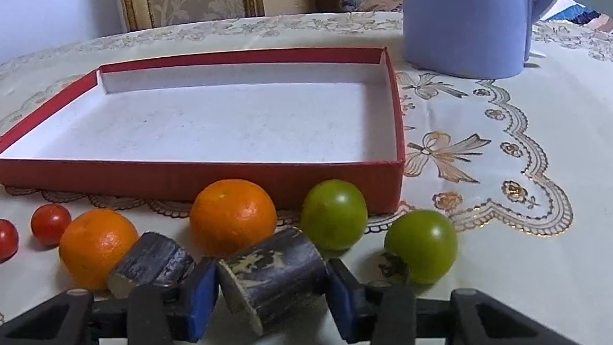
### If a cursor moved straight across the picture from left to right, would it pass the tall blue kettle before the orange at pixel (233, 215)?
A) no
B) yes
A

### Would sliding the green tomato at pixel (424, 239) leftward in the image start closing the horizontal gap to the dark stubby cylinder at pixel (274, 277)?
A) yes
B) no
A

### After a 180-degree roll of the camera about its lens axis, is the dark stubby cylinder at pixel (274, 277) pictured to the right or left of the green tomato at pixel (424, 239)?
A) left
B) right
B

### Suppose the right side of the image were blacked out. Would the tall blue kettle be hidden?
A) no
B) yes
B

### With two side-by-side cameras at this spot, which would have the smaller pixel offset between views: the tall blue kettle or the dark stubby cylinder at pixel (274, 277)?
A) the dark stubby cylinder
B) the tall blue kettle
B

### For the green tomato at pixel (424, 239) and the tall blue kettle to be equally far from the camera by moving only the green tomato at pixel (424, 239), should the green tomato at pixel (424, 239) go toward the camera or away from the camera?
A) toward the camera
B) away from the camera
B

